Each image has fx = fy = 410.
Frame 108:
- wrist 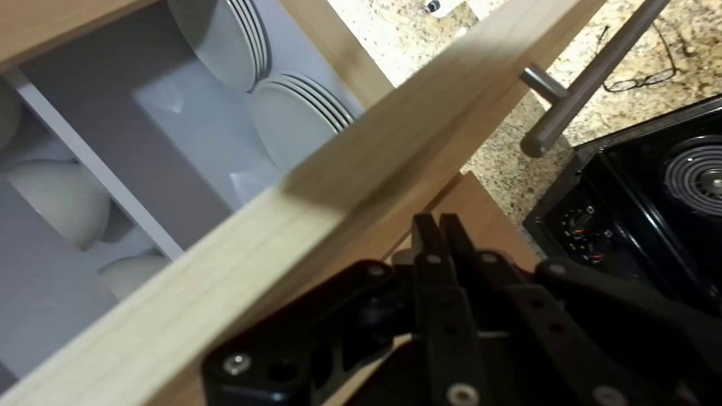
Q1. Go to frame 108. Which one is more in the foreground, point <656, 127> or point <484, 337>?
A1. point <484, 337>

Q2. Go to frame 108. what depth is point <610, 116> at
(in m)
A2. 1.028

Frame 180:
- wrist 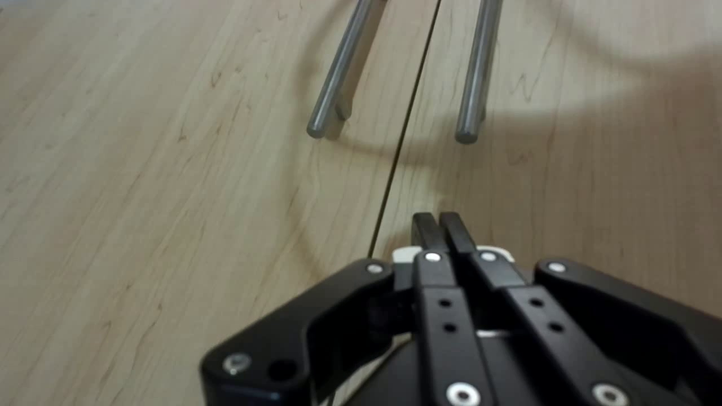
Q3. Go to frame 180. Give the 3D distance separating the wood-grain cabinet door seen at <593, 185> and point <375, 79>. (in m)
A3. 0.166

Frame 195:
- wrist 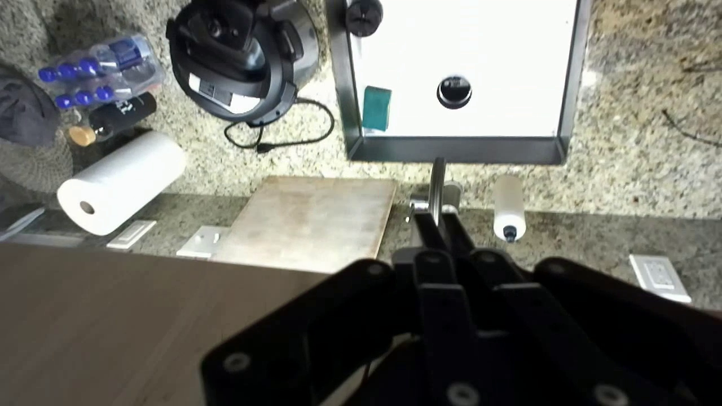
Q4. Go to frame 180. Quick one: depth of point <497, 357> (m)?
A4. 0.089

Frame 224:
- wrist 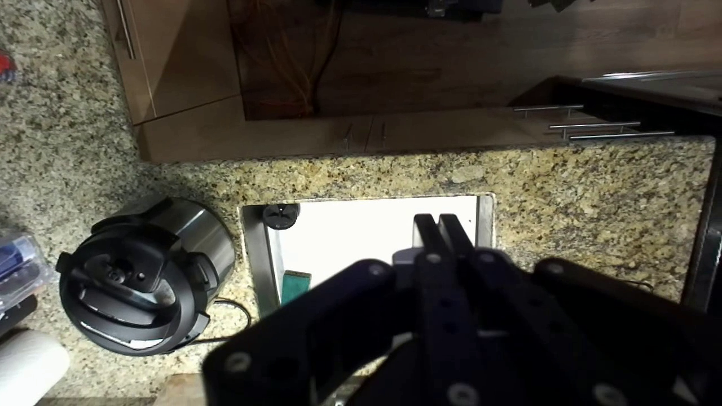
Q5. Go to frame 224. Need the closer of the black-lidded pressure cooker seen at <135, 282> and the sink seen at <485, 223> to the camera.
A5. black-lidded pressure cooker

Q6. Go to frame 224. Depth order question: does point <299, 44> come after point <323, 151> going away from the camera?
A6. Yes.

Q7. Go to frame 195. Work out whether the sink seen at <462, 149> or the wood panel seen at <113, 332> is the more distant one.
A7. sink

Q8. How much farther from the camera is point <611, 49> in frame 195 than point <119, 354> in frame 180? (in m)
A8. 0.534

